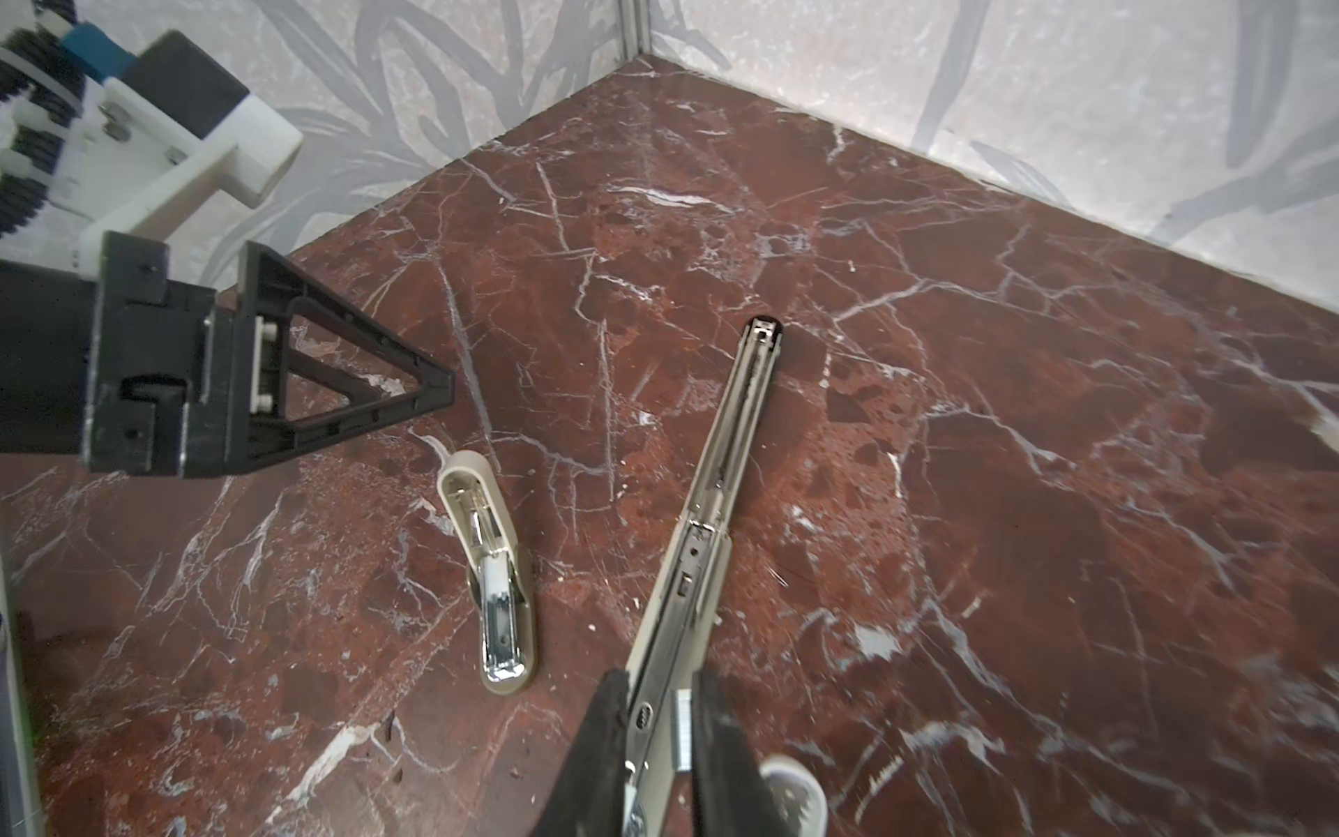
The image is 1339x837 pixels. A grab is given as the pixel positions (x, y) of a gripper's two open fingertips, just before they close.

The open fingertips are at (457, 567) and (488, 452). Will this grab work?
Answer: Yes

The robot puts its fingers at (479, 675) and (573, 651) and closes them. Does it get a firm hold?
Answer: No

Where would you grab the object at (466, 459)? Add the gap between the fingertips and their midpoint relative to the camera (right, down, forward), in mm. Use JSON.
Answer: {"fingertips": [[439, 526], [527, 504]], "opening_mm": 45, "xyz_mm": [-85, 44, 239]}

